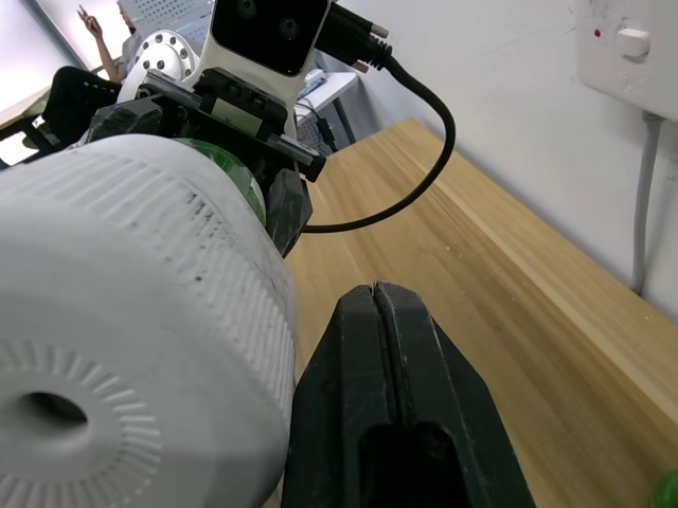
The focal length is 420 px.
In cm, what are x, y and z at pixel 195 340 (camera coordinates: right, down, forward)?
(-2.3, 1.3, 6.4)

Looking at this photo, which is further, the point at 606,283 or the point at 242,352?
the point at 606,283

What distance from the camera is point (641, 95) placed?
205 millimetres

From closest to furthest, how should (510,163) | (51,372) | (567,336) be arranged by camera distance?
(51,372) → (567,336) → (510,163)

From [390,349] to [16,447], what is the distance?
6.1 cm

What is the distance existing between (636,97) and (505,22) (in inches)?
6.36

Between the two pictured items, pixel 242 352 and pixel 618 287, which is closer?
pixel 242 352

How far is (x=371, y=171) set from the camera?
596 millimetres

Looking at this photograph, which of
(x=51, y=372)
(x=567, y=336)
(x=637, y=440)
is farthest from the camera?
(x=567, y=336)

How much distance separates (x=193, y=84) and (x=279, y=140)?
0.038 m

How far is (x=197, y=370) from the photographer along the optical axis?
0.206 ft

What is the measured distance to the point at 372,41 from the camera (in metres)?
0.163

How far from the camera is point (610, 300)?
335 mm

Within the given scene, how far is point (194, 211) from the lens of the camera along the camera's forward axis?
8.0cm

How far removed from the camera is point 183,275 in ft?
0.220

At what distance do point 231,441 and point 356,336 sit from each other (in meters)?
0.026

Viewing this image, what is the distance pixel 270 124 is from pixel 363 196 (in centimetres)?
41.0

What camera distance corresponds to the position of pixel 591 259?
0.368 m

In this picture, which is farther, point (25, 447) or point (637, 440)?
point (637, 440)

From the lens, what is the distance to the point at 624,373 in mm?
295

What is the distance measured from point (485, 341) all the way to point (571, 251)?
123mm

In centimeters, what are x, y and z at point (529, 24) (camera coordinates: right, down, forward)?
(14.0, -17.2, 30.2)

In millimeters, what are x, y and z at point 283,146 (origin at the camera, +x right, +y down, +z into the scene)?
(-22, -42, 159)
